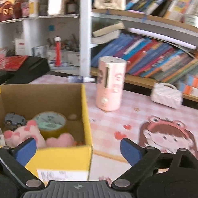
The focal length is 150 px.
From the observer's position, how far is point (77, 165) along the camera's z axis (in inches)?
8.63

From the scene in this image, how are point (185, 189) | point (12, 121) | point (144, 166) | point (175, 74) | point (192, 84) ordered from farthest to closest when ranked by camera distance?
point (175, 74) → point (192, 84) → point (12, 121) → point (144, 166) → point (185, 189)

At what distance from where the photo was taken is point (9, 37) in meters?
1.013

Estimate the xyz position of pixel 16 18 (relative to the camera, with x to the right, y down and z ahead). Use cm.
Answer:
(-49.9, -51.8, 74.2)

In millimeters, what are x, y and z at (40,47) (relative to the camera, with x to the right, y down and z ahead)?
(-360, -333, 866)

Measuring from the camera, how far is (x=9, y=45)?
1.032 m

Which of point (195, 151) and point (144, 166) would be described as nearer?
point (144, 166)

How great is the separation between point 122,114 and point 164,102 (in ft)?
0.605

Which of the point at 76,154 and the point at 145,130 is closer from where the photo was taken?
the point at 76,154

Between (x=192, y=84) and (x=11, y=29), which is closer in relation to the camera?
(x=192, y=84)

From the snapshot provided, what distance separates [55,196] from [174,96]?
56.5cm

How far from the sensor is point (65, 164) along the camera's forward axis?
21.4 centimetres

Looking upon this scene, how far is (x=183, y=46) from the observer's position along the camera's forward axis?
560 millimetres

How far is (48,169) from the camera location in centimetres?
21.6

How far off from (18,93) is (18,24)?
94.9 centimetres

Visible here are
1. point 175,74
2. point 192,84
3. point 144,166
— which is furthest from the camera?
point 175,74

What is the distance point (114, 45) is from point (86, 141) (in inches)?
21.27

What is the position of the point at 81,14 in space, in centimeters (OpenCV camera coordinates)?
(-6.2, -35.1, 54.8)

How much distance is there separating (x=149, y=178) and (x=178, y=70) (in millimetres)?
663

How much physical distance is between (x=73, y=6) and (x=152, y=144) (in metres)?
0.682

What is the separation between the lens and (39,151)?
19.1 centimetres

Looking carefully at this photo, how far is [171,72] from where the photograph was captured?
626mm

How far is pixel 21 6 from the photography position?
68.8 centimetres
